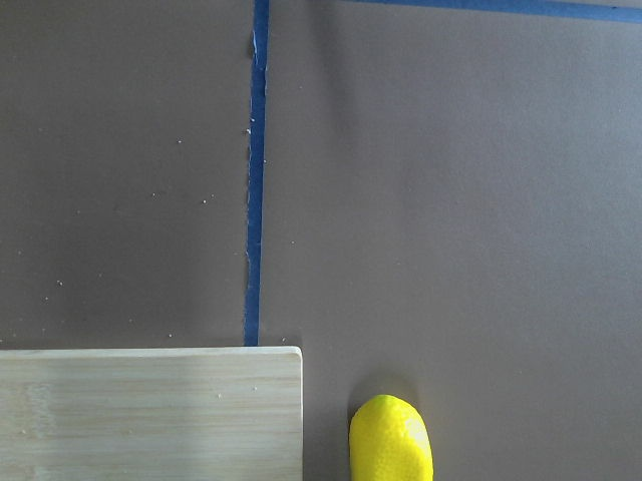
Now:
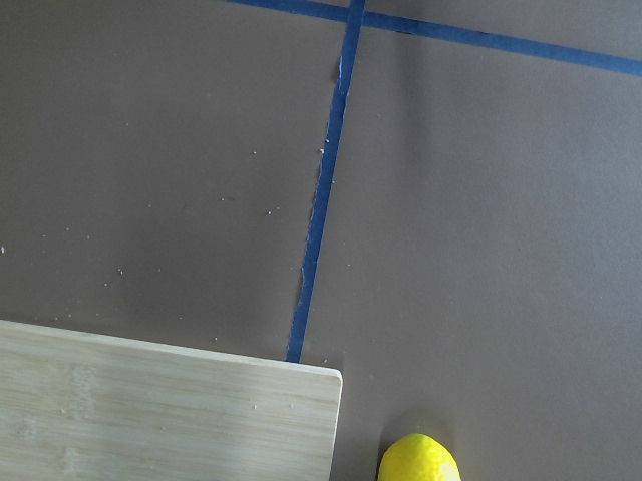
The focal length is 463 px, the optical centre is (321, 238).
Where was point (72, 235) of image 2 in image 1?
[2, 253]
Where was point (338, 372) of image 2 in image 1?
[297, 348]
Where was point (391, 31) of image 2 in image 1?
out of view
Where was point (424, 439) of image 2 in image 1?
[387, 398]
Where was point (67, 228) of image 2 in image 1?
out of view
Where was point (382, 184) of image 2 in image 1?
[314, 157]
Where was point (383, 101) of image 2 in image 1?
[303, 72]
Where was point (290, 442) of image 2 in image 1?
[259, 423]
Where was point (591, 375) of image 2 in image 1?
[538, 313]
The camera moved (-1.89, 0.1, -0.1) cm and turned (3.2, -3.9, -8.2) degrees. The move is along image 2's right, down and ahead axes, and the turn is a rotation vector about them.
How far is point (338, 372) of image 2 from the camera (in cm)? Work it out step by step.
Match in image 1: (297, 348)
Lens distortion: small
With the camera's turn undone = (297, 348) rotated by (-3.2, 3.9, 8.2) degrees = (311, 373)
Shift in x = 311 − 338 = -27 px
Pixels from centre = 311 − 321 = -10 px
Depth = (focal length × move right − pixels from centre × move ahead) / shift = (463 × (-1.89) − (-10) × (-0.1)) / (-27) = (-875.07 − 1) / (-27) = -876.07 / (-27) = 32.4 cm
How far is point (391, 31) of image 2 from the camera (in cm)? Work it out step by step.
Match in image 1: out of view, so can't triangulate
Depth by eye ≈ 31.9 cm
